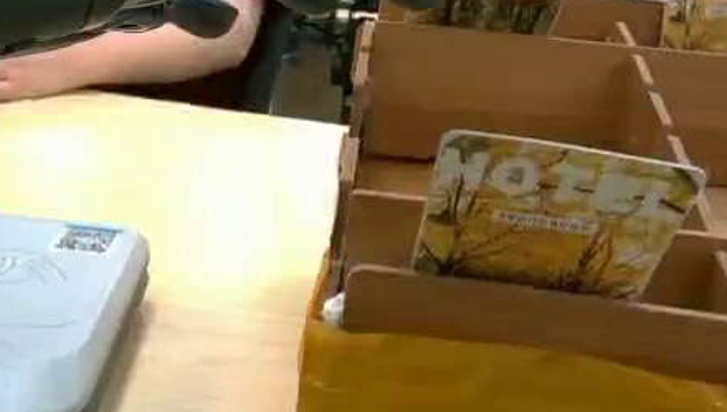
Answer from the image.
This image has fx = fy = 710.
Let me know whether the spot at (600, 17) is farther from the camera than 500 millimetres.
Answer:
nope
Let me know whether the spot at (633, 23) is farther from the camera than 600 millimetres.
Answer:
nope
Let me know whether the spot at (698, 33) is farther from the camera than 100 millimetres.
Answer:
yep
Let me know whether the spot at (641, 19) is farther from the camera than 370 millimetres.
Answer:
nope
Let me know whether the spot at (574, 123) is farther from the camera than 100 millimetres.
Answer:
yep
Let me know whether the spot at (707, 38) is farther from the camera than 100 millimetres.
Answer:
yep
